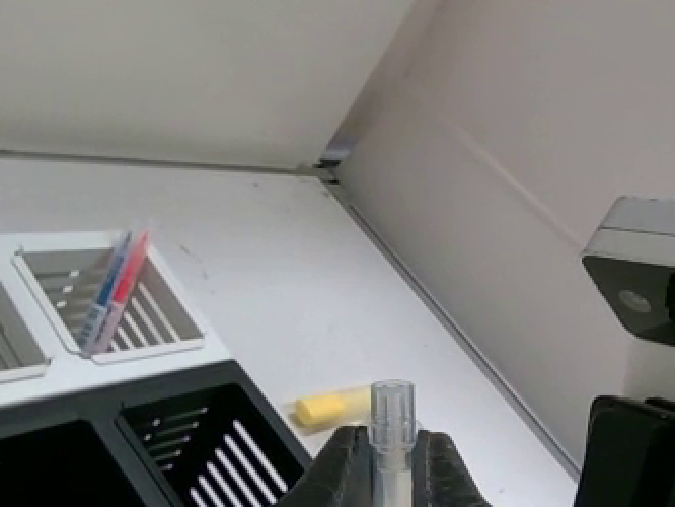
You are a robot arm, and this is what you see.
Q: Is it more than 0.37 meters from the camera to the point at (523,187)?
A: Yes
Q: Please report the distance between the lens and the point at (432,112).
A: 0.978 meters
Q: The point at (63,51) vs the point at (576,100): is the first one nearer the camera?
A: Yes
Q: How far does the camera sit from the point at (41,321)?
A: 0.404 meters
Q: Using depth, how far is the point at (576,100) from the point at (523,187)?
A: 0.110 meters
